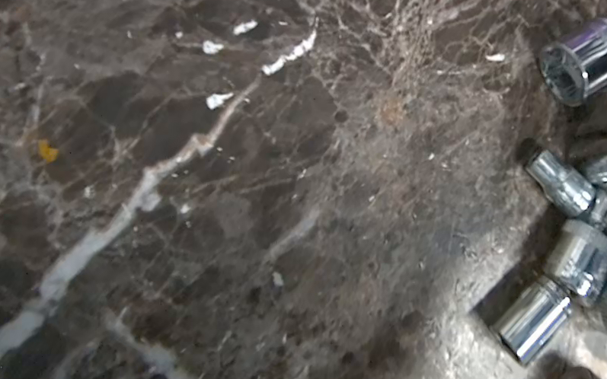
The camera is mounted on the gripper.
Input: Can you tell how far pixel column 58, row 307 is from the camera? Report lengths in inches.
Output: 5.4
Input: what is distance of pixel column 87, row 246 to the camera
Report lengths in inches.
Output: 5.4
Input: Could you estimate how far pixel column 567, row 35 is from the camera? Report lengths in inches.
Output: 5.5
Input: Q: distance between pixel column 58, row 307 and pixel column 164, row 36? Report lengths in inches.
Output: 2.5
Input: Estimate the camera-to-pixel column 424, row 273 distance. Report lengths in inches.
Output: 5.6
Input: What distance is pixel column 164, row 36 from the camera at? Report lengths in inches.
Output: 5.4
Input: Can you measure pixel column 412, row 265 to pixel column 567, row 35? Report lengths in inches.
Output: 3.2
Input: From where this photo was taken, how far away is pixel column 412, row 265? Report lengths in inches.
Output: 5.6
